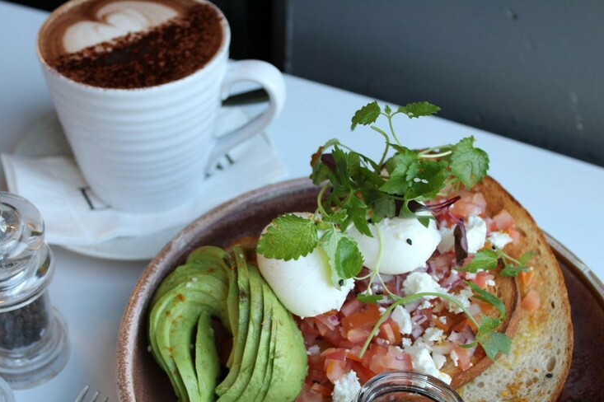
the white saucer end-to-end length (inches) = 6
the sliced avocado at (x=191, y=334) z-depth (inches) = 20
